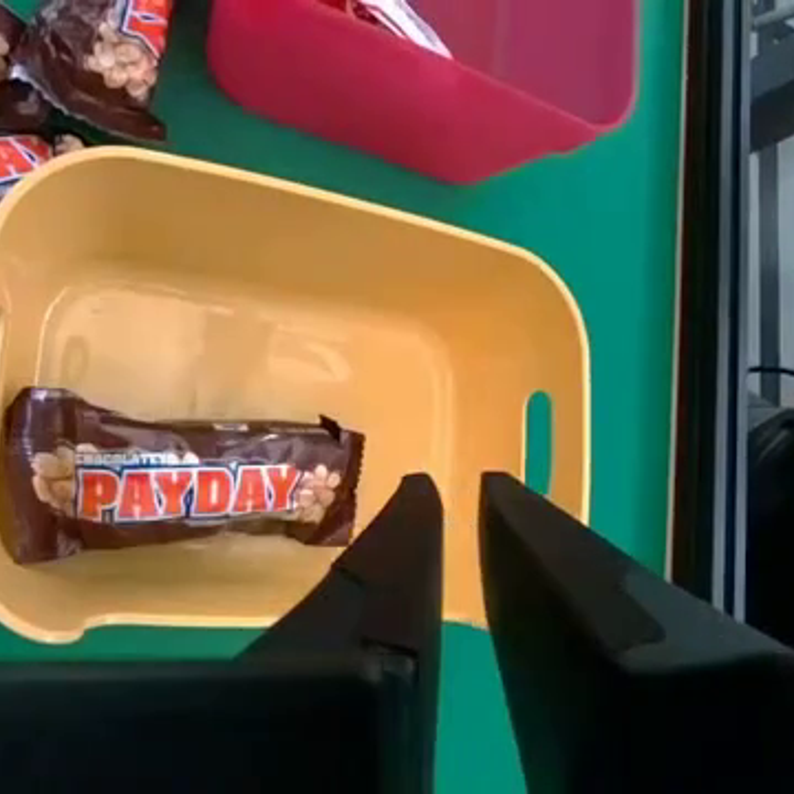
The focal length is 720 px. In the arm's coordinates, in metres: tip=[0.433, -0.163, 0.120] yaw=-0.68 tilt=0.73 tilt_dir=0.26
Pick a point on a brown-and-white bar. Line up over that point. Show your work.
Brown-and-white bar: pixel (181, 484)
Going straight down, the gripper lands at: (240, 530)
Offset right in the picture ≈ -0.021 m
Offset up in the picture ≈ 0.010 m
Picture right, in the arm's axes = (cos(yaw), sin(yaw)) = (cos(-0.68), sin(-0.68)) = (0.778, -0.629)
Picture up, in the arm's axes = (-sin(yaw), cos(yaw)) = (0.629, 0.778)
Move = offset right × picture right + offset up × picture up = -0.021 × (0.778, -0.629) + 0.010 × (0.629, 0.778) = (-0.010, 0.021) m
Target = tip + move = (0.433, -0.163) + (-0.010, 0.021) = (0.423, -0.142) m
Distance to move = √((-0.010)² + 0.021²) = 0.023 m
Lined up to begin with (within 0.02 m)? 0.023 ≥ 0.02, so no
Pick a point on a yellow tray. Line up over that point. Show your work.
Yellow tray: pixel (270, 398)
Going straight down, the gripper lands at: (240, 530)
Offset right in the picture ≈ 0.009 m
Offset up in the picture ≈ 0.040 m
Picture right, in the arm's axes = (cos(yaw), sin(yaw)) = (cos(-0.68), sin(-0.68)) = (0.778, -0.629)
Picture up, in the arm's axes = (-sin(yaw), cos(yaw)) = (0.629, 0.778)
Move = offset right × picture right + offset up × picture up = 0.009 × (0.778, -0.629) + 0.040 × (0.629, 0.778) = (0.032, 0.025) m
Target = tip + move = (0.433, -0.163) + (0.032, 0.025) = (0.465, -0.138) m
Distance to move = √(0.032² + 0.025²) = 0.041 m
Lined up to begin with (within 0.02 m)? 0.041 ≥ 0.02, so no
